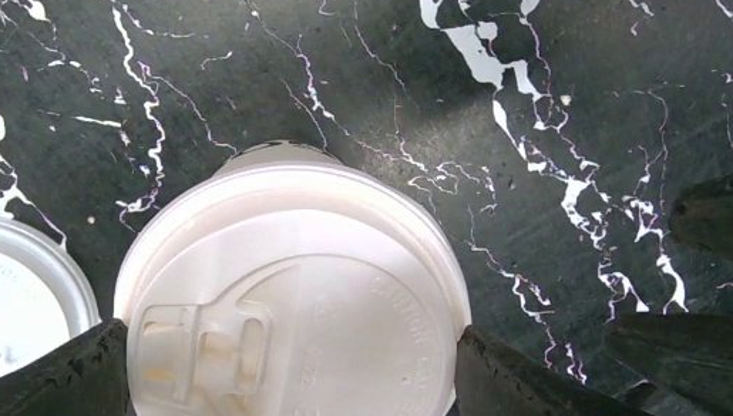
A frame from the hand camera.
Depth of the surface at (x=628, y=345) from the viewer? (in mm) Just the number. -> 111
I want to know how far the surface at (x=46, y=258) is from the camera. (in mm) Just the number. -> 238
does the surface at (x=76, y=83) exceed 400 millimetres in distance from the camera -> no
Depth of the surface at (x=162, y=160) from the viewer? (in mm) Just the number. -> 243
Depth to the surface at (x=34, y=73), please. (in mm) Just the number. -> 226
The surface at (x=589, y=311) is how far from the camera? (in mm) Just the number. -> 291
Say the depth of the surface at (x=567, y=284). (in mm) Just the number. -> 286
